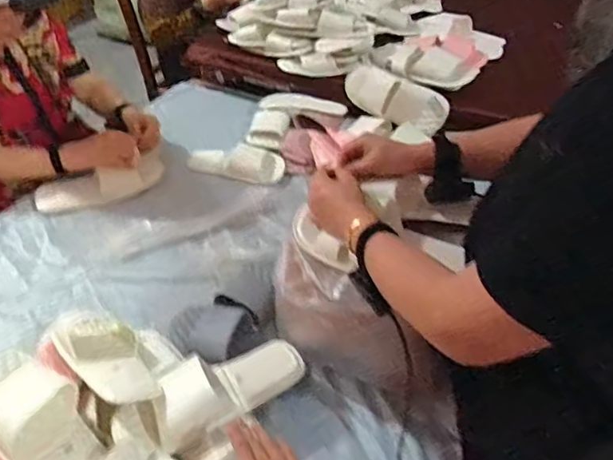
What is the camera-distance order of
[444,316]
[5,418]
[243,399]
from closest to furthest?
[444,316] → [5,418] → [243,399]

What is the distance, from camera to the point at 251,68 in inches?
53.95

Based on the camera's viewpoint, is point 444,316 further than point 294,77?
No

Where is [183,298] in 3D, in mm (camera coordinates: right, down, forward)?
(-211, 110, 950)

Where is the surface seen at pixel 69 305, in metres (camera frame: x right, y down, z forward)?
(-0.409, 0.124, 0.957)

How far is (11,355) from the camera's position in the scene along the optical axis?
30.10 inches

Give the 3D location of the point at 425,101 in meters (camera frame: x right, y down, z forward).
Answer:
(0.269, -0.298, 1.222)

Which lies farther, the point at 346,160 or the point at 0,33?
the point at 0,33

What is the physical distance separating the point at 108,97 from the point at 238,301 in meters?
0.739

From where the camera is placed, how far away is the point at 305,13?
1268 mm

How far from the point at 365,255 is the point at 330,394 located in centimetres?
29.4

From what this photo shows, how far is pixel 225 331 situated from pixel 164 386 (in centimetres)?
15.9

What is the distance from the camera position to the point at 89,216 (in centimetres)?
110.1

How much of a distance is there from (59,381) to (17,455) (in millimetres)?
95

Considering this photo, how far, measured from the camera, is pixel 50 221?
1091 millimetres

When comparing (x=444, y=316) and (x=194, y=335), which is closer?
(x=444, y=316)

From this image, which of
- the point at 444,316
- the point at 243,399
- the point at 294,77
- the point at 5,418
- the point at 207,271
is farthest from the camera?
the point at 294,77

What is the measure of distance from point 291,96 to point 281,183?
0.804 feet

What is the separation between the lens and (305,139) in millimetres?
1176

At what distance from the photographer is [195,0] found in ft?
5.028

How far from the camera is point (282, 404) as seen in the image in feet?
2.785

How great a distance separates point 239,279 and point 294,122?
1.465ft

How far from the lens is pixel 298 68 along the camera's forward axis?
1.296 m
